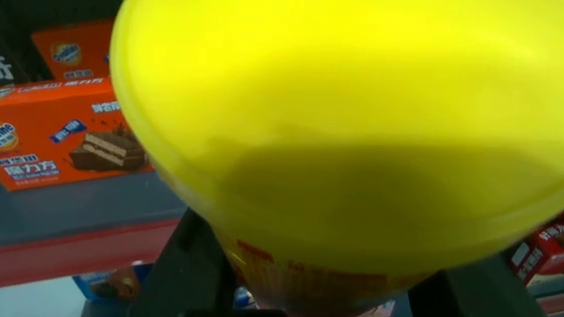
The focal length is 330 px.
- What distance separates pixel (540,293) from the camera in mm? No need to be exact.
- Estimated at 631 mm.
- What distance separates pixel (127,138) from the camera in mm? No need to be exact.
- Estimated at 317 mm.
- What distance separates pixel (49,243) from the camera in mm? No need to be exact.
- Estimated at 287 mm.
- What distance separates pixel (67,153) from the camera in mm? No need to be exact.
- Estimated at 317 mm.
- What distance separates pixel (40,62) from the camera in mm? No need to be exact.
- Estimated at 437 mm.
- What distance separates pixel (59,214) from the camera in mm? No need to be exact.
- Estimated at 309 mm.
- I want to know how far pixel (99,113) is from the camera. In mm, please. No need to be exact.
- Close to 297 mm.
